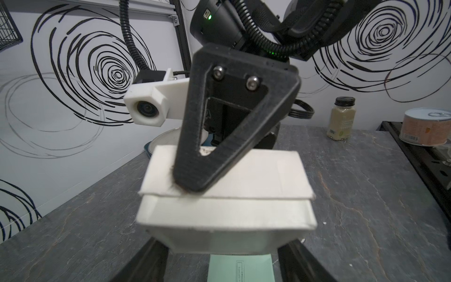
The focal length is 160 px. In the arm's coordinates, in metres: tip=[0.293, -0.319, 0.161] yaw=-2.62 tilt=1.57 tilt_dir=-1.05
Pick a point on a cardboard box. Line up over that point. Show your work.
Cardboard box: pixel (227, 215)
Spot straight below the gripper: (224, 231)
Offset right in the picture ~ 0.006 m
Offset up in the picture ~ -0.018 m (measured parallel to the ground, though from here the point appears above the landing spot)
Picture right, in the arm's axes = (cos(yaw), sin(yaw)) = (cos(-2.62), sin(-2.62)) = (-0.867, -0.498)
Picture up, in the arm's axes = (-sin(yaw), cos(yaw)) = (0.498, -0.867)
Move = offset right * picture right + offset up * picture up = 0.006 * (-0.867, -0.498) + (-0.018) * (0.498, -0.867) = (-0.014, 0.013) m
New position = tip + move = (0.293, -0.319) + (-0.014, 0.013) = (0.279, -0.306) m
Distance to move = sqrt((-0.014)**2 + 0.013**2) = 0.019 m
Already lined up (within 0.02 m)? 0.019 < 0.02, so yes
